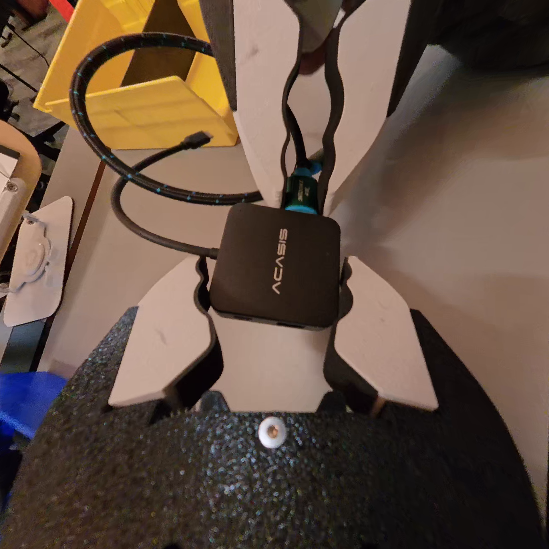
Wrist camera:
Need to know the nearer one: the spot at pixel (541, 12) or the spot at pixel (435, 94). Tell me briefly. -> Pretty sure it's the spot at pixel (541, 12).
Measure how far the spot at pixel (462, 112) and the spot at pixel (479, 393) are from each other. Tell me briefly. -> Around 25.9 cm.
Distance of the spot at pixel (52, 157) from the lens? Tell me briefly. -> Approximately 155.0 cm.
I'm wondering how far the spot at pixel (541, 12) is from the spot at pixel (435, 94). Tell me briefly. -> They're about 7.1 cm apart.
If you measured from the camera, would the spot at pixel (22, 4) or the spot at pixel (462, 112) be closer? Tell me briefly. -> I'd say the spot at pixel (462, 112).
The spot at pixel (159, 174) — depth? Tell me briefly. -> Somewhere near 35.1 cm.
